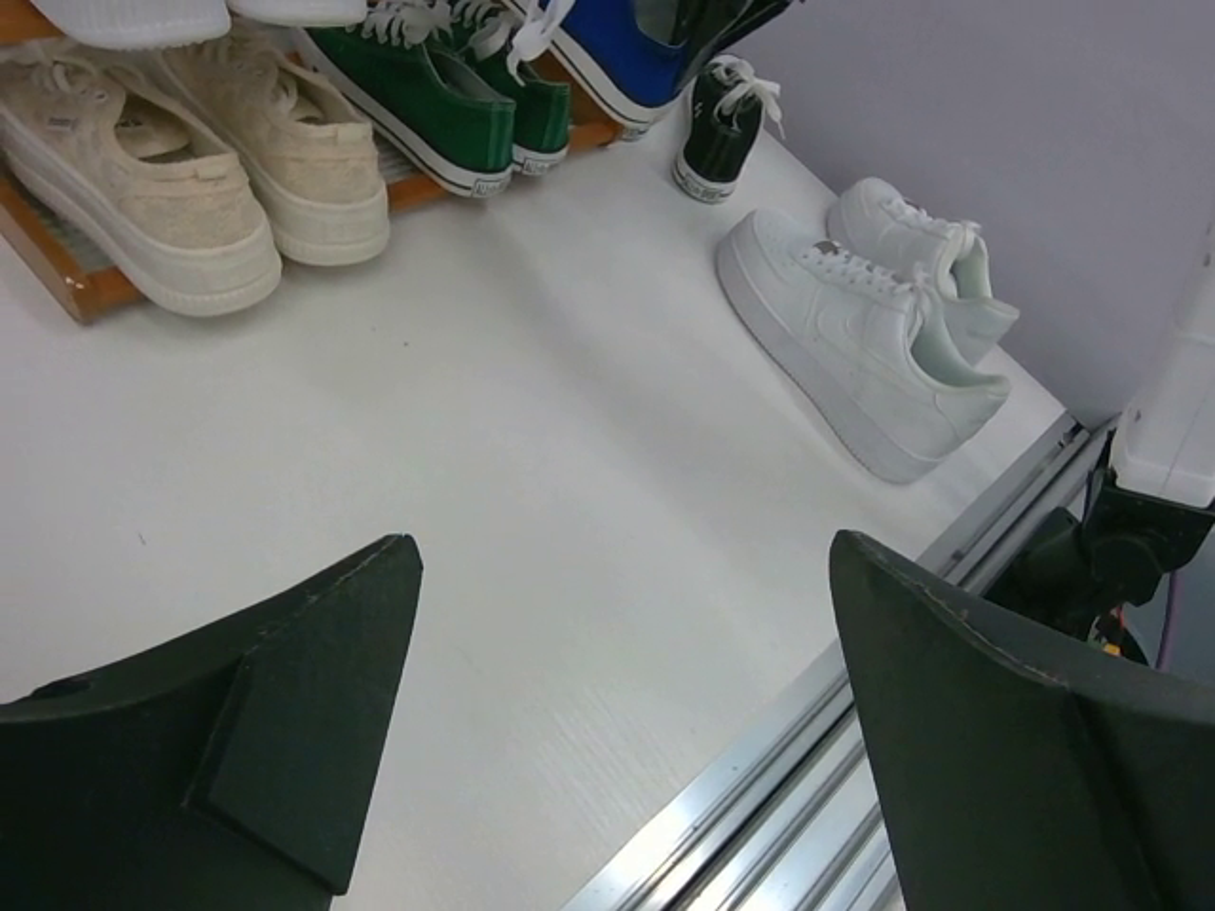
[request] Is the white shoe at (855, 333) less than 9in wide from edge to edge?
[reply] yes
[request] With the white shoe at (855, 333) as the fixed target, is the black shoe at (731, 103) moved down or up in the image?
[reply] down
